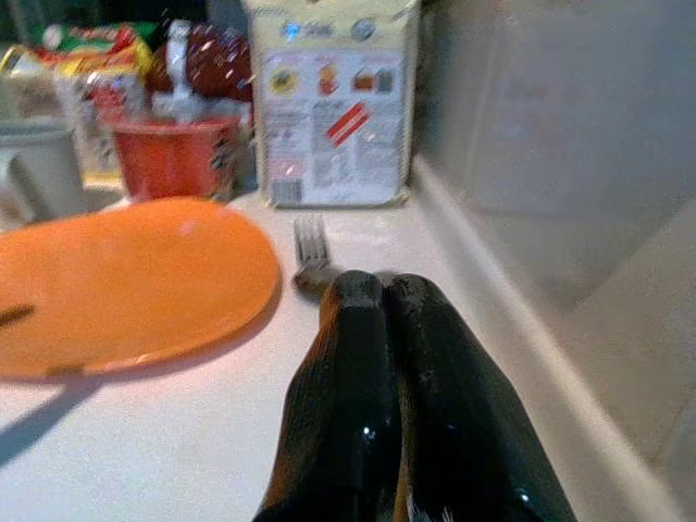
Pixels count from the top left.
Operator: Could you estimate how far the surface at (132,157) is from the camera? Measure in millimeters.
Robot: 414 mm
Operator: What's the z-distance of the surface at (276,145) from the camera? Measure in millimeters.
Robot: 424 mm
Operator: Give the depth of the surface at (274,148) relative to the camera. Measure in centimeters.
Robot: 42.5 cm
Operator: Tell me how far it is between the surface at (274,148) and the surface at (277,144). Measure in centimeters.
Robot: 0.5 cm
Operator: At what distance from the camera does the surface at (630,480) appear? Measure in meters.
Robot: 0.151 m
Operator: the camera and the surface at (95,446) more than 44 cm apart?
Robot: Nope
